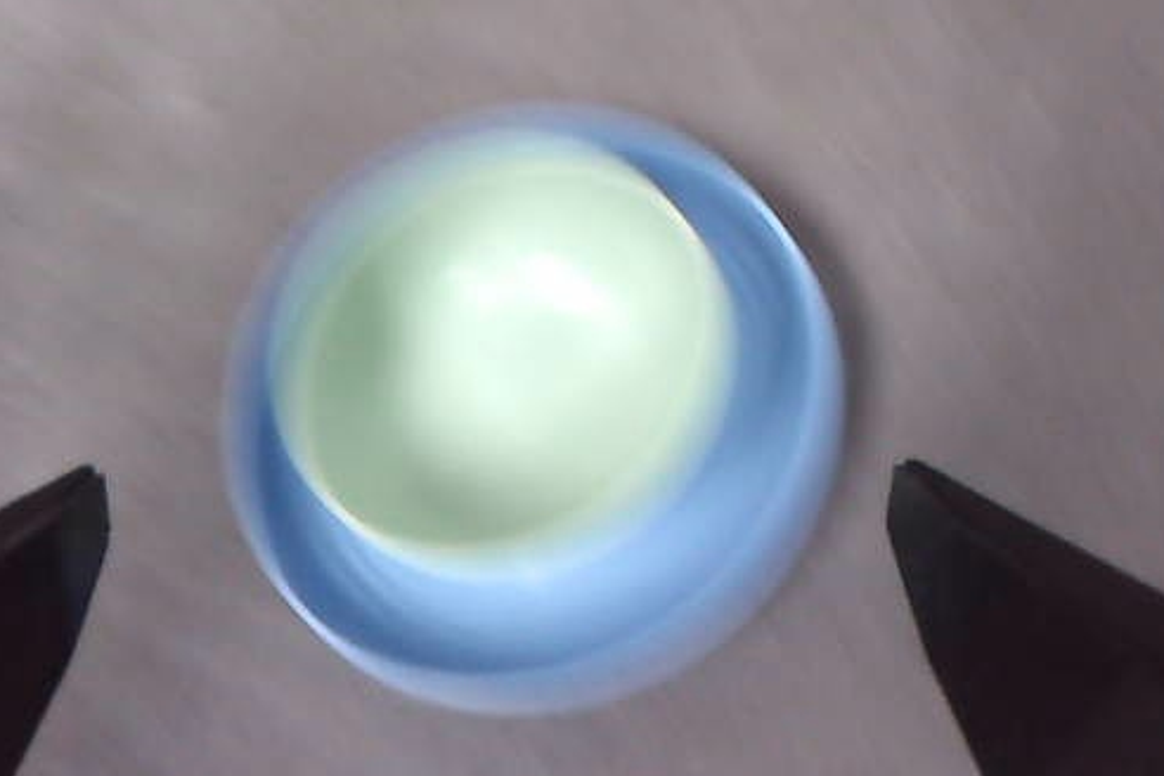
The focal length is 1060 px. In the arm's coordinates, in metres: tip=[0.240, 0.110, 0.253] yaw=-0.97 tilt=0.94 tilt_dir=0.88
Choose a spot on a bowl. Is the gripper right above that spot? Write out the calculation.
Bowl: at (512, 346)
Going straight down, the gripper lands at: (772, 715)
Error right in the image ≈ -0.074 m
Error up in the image ≈ 0.121 m
Image right, in the arm's axes = (cos(yaw), sin(yaw)) = (cos(-0.97), sin(-0.97)) = (0.565, -0.825)
Image up, in the arm's axes = (-sin(yaw), cos(yaw)) = (0.825, 0.565)
Move = error right * image right + error up * image up = -0.074 * (0.565, -0.825) + 0.121 * (0.825, 0.565) = (0.058, 0.129) m
Target = tip + move = (0.240, 0.110) + (0.058, 0.129) = (0.298, 0.239) m
Distance to move = sqrt(0.058^2 + 0.129^2) = 0.141 m
Lined up (within 0.02 m)? 0.141 >= 0.02, so no
